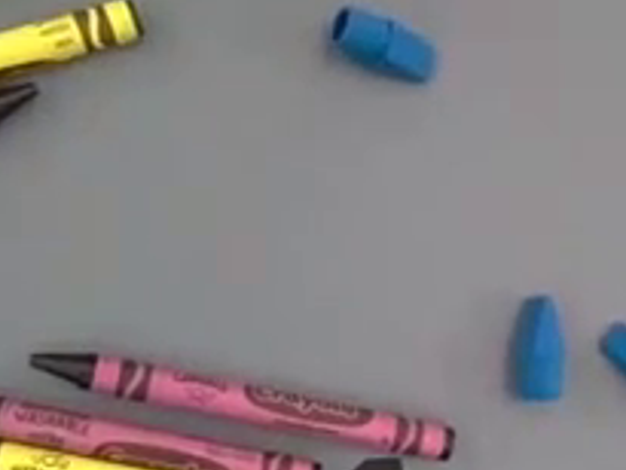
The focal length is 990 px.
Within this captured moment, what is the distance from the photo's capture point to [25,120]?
0.734 feet

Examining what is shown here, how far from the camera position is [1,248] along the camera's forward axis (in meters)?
0.221

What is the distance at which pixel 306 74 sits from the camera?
23.3cm

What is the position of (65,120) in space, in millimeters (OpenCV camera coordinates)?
(-51, -24, 225)

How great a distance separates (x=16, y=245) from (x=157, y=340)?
0.035 m

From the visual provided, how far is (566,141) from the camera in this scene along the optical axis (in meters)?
0.241

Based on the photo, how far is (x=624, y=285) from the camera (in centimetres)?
24.1

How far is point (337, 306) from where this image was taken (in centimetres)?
23.0

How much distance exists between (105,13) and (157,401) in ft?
0.267

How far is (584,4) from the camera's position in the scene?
0.244m

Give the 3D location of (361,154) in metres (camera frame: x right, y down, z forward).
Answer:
(0.012, -0.018, 0.233)

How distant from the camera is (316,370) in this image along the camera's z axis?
228mm

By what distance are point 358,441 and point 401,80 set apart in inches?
3.29

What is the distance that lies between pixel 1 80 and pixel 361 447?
110mm

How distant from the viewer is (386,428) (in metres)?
0.225

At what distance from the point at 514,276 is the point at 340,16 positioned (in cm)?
7.2

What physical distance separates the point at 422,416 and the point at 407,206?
1.94 inches

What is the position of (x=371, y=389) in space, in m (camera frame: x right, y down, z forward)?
(0.014, 0.036, 0.230)
